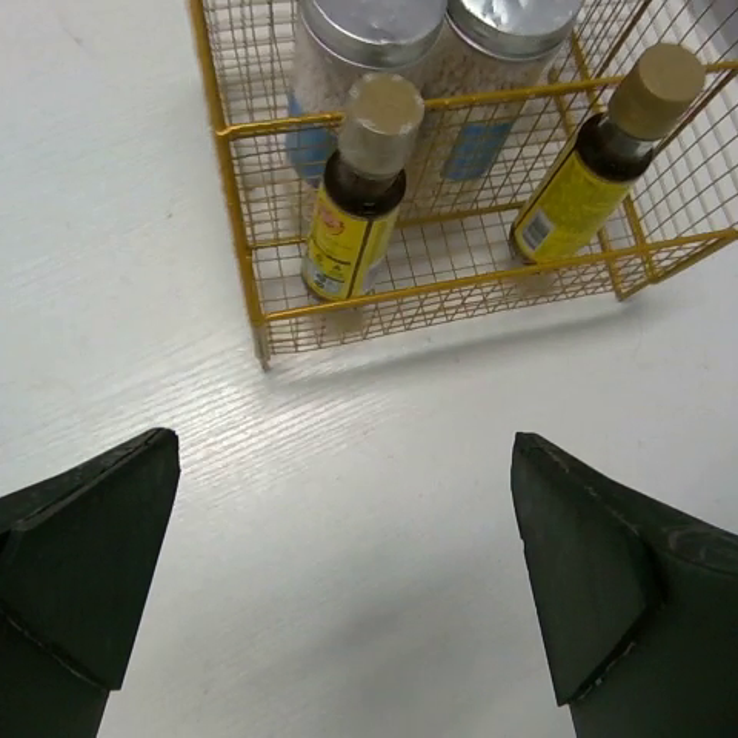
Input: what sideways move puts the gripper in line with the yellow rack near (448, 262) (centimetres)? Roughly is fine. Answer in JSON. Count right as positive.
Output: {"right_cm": 6}
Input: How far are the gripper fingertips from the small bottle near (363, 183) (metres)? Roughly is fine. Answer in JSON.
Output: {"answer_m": 0.13}
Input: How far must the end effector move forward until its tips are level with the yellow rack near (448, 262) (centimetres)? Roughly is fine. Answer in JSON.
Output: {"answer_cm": 24}
